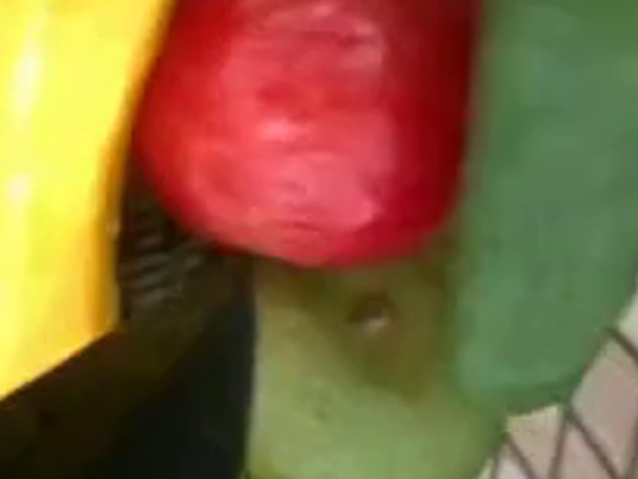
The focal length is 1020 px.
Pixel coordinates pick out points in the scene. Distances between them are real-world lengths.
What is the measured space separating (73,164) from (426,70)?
0.205 ft

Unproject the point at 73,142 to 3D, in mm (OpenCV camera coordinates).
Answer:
(-39, -16, 165)

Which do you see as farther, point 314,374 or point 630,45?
point 314,374

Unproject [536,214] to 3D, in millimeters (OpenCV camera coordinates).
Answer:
(35, -4, 163)

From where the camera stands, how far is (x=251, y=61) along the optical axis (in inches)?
6.84

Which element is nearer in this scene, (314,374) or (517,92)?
(517,92)

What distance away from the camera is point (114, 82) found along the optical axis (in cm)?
16.3

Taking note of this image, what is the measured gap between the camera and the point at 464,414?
225mm

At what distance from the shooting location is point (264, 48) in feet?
0.569

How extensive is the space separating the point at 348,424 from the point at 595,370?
122mm

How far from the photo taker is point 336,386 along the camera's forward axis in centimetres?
21.6

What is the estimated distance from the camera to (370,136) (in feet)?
0.588

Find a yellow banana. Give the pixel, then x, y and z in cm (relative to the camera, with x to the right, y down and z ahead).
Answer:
[51,54], at (-4.1, -2.9, 15.7)

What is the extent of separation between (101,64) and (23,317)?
4.6 centimetres

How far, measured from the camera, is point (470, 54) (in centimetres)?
18.2

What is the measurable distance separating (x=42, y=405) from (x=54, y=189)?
98 mm

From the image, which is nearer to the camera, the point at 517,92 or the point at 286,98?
the point at 517,92

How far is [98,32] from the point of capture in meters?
0.158
